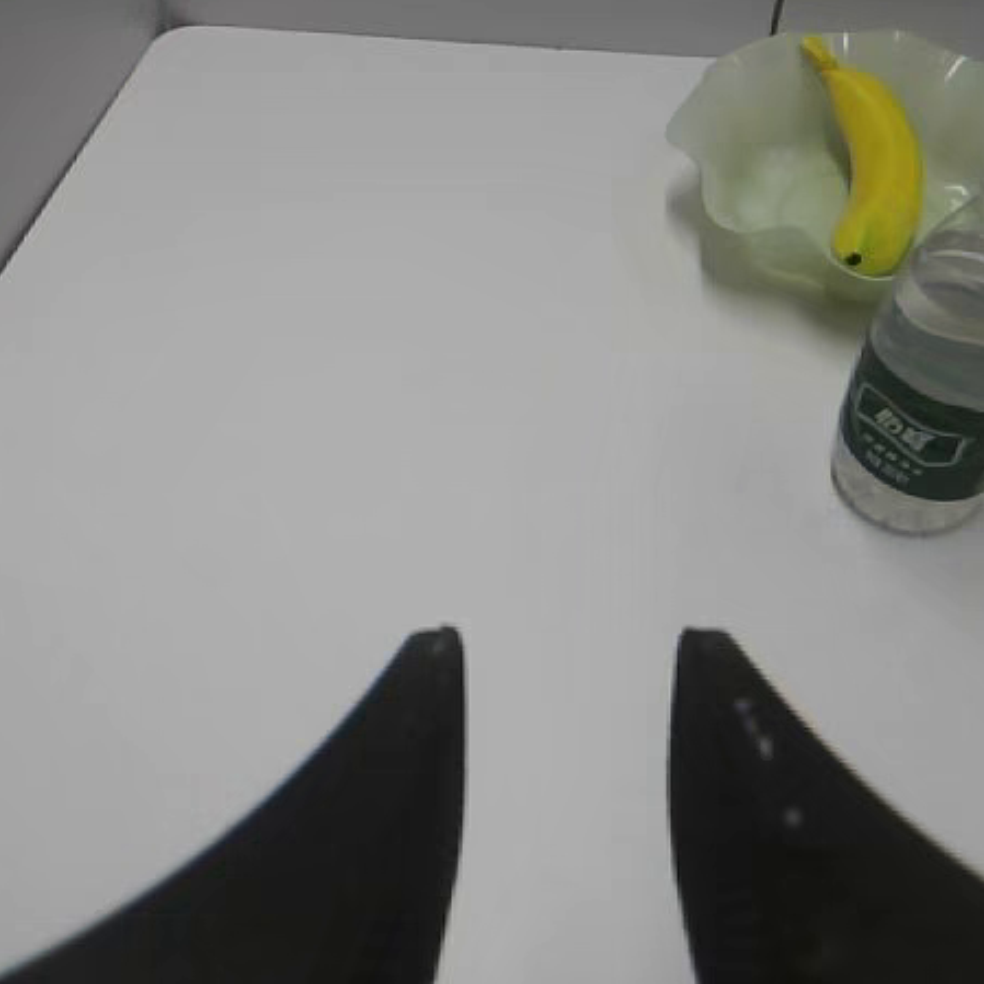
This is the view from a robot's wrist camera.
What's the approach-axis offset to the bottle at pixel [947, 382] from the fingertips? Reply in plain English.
The along-axis distance from the fingertips to the bottle at pixel [947, 382] works out to 0.260 metres.
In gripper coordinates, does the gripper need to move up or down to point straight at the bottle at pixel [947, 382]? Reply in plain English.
For pointing at the bottle at pixel [947, 382], the required vertical shift in the gripper's frame is down.
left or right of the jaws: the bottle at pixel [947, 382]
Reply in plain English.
For alignment with the bottle at pixel [947, 382], the direction of travel is right.
